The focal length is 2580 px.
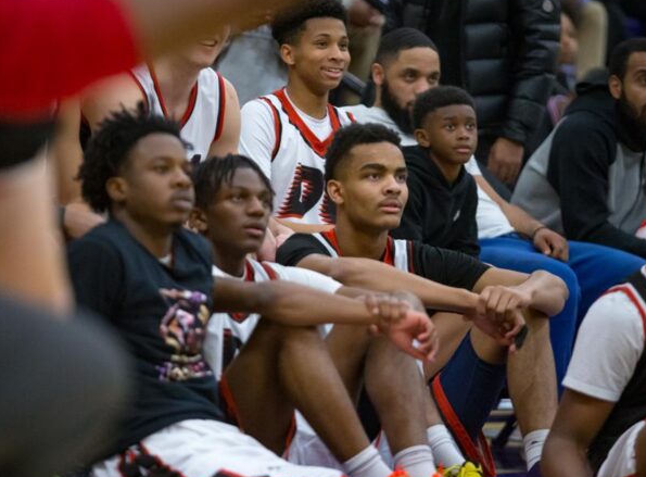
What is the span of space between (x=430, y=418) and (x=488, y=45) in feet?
12.7

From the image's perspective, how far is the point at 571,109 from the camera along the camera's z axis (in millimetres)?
11659

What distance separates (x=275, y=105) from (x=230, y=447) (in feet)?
11.2

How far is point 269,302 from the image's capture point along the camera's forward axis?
7006 mm

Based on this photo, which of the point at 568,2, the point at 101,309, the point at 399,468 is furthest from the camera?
the point at 568,2

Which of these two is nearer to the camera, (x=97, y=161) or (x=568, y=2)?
(x=97, y=161)

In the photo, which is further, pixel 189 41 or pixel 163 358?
pixel 163 358

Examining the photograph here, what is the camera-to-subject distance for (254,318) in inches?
305

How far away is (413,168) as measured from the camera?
384 inches

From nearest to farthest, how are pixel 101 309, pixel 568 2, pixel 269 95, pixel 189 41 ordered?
pixel 189 41
pixel 101 309
pixel 269 95
pixel 568 2

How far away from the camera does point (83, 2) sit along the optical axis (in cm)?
291

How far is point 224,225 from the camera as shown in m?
7.50

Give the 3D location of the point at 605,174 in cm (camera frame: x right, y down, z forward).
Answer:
(122, -28, 1118)

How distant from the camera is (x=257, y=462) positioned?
6.37 metres

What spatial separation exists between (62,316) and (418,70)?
7876 mm

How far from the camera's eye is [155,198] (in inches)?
259

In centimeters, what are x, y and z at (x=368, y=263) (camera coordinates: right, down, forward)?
(14, 8, 810)

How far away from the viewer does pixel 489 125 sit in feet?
39.5

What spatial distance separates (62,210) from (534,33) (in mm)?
5087

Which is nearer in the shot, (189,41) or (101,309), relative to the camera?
(189,41)

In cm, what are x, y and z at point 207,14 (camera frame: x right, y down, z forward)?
(-13, -26, 296)

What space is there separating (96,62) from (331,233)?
19.0ft

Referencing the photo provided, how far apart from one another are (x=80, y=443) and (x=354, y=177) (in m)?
5.83
